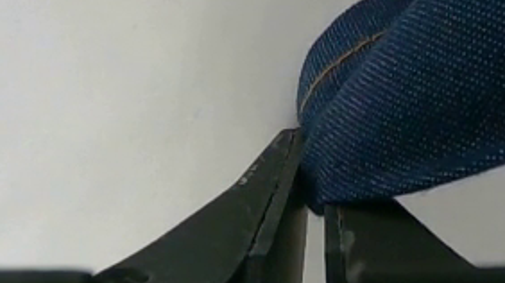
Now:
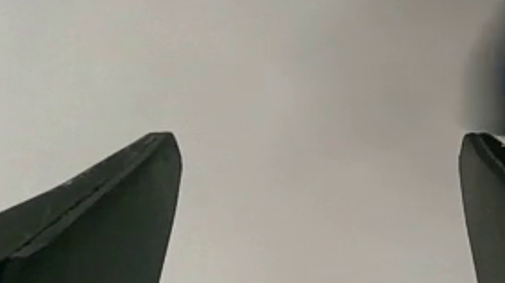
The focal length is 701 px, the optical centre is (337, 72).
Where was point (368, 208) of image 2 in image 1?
out of view
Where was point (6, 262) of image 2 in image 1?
on the gripper
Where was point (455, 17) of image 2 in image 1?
out of view
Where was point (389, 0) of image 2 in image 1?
out of view
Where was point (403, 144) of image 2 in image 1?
out of view
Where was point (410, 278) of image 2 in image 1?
out of view
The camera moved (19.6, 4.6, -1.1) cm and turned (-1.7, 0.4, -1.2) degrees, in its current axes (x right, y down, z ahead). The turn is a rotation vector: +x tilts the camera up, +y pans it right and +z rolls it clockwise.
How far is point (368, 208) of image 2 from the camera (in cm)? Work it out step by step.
Match in image 1: out of view, so can't triangulate
Depth ≈ 22.8 cm
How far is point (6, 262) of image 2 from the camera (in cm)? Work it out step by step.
Match in image 1: it moves with the camera, so can't triangulate
Depth ≈ 7.9 cm
